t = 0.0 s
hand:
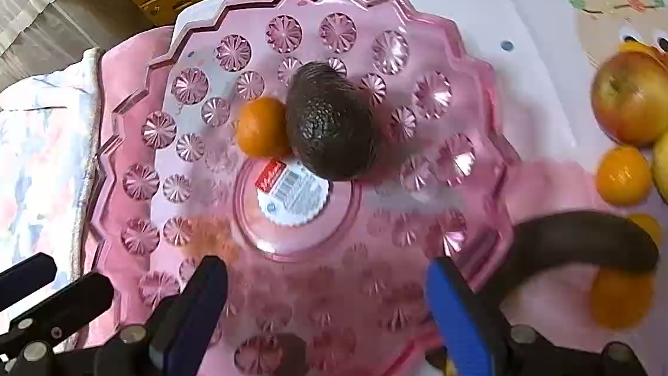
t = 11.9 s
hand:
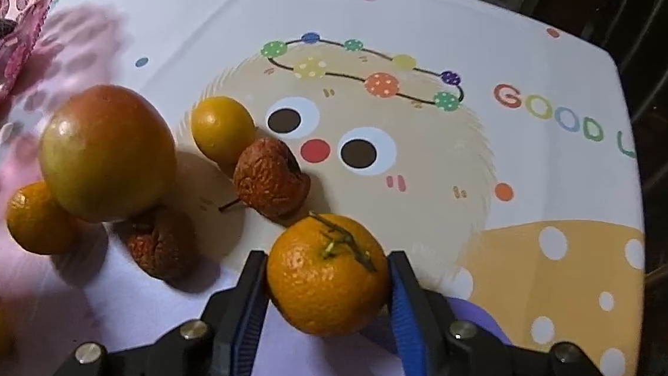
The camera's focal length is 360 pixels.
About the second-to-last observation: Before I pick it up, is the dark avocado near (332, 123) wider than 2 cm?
Yep
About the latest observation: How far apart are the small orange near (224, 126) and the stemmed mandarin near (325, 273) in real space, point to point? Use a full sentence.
A straight line from the small orange near (224, 126) to the stemmed mandarin near (325, 273) would be 9.0 cm long.
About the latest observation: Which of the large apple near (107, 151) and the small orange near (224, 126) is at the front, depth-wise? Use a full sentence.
Between the large apple near (107, 151) and the small orange near (224, 126), the one that comes first in depth is the large apple.
